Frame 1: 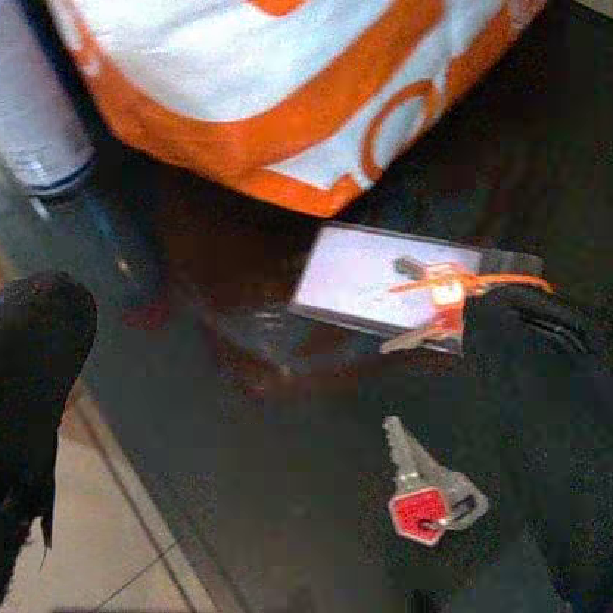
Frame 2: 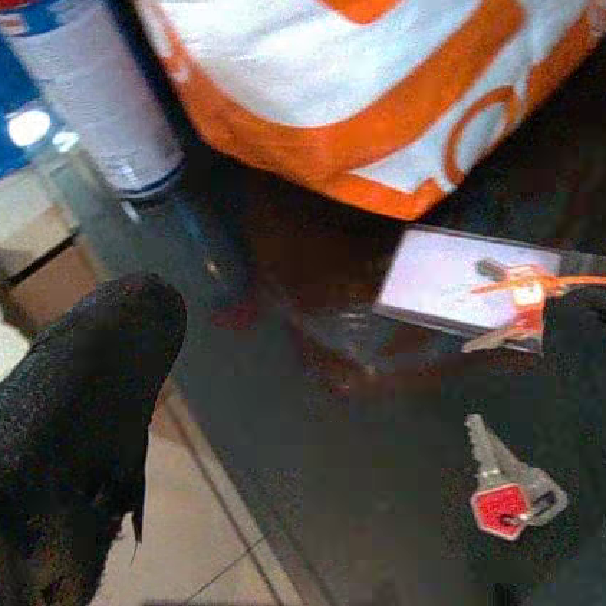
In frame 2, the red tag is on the right.
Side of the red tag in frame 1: right.
